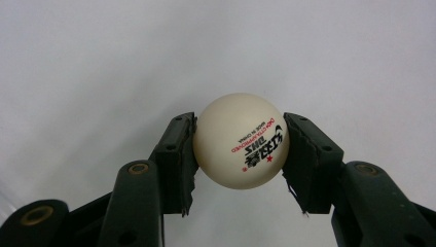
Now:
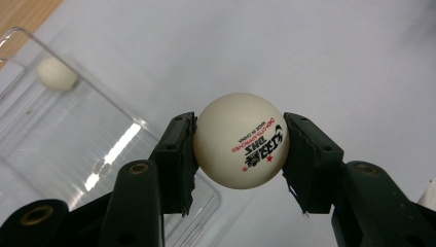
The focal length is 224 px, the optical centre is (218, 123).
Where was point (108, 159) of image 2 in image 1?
out of view
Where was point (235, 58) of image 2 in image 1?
hidden
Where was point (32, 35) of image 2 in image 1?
out of view
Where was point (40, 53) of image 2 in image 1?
out of view
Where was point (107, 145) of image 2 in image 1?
out of view
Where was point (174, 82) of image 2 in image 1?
[101, 166]
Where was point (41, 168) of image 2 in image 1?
out of view
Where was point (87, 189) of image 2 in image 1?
out of view
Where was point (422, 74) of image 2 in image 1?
out of view
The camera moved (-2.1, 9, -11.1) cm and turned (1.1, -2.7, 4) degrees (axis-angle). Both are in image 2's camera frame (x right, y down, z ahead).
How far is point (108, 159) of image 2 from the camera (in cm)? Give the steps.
Same point in image 1: out of view, so can't triangulate
Depth by eye ≈ 26.8 cm
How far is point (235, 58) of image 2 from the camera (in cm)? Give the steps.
Same point in image 1: hidden, so can't triangulate
Depth by eye ≈ 27.9 cm
